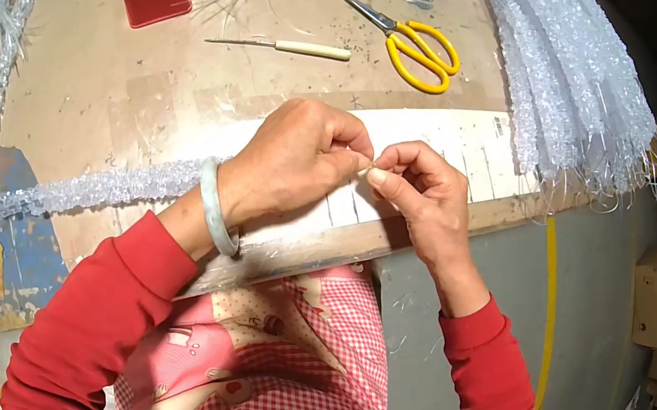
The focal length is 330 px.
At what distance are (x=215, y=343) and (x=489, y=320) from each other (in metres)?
0.300

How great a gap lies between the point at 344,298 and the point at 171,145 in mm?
372

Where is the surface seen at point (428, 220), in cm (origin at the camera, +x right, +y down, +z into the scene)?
(8.2, 1.1, 25.5)

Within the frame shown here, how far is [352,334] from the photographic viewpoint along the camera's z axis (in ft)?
1.538

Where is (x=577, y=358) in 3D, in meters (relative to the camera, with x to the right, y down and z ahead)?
(1.701, 0.906, 1.490)

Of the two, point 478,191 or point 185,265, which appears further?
point 478,191

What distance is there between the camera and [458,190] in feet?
0.849

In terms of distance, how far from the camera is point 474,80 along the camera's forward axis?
38.7cm

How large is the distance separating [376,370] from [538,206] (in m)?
0.339

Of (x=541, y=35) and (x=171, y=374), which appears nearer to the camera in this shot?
(x=171, y=374)

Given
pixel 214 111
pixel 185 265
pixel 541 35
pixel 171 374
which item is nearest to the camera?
pixel 185 265

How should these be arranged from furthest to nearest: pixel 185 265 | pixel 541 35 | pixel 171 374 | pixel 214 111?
1. pixel 541 35
2. pixel 171 374
3. pixel 214 111
4. pixel 185 265

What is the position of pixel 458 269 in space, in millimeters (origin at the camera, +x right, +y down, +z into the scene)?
(115, 53, 266)

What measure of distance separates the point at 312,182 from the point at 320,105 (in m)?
0.053

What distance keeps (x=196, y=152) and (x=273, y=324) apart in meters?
0.265

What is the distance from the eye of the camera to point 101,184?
22.5cm

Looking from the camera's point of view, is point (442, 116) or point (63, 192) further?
point (442, 116)

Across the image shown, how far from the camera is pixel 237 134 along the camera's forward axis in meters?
0.293

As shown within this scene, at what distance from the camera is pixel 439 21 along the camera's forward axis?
38.3cm

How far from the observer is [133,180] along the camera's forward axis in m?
0.234

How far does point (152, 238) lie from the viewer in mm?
181

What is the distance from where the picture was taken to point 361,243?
0.317m

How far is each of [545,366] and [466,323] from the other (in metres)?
1.511
